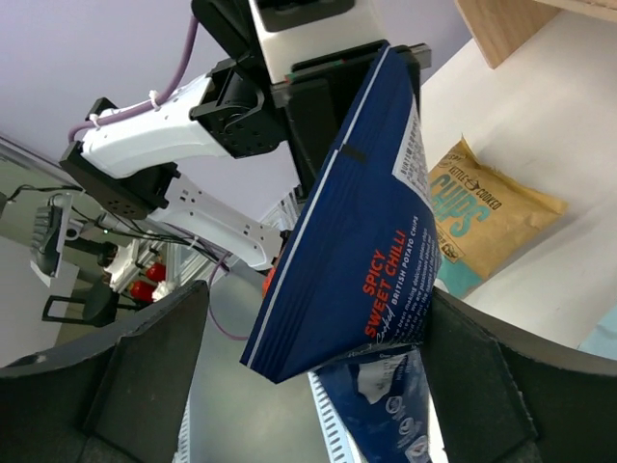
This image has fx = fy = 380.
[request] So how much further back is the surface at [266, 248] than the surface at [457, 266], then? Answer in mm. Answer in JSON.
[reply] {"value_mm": 96}
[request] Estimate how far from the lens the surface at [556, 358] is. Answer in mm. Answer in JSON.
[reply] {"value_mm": 69}
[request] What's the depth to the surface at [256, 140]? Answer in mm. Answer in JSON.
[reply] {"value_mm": 309}
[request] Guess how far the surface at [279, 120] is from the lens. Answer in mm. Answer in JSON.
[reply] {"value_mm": 284}
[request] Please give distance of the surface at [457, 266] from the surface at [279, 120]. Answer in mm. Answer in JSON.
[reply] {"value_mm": 318}
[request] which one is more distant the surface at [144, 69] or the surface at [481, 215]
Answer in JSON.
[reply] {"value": "surface at [144, 69]"}
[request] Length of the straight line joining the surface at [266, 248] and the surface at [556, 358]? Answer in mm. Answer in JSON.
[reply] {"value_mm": 524}
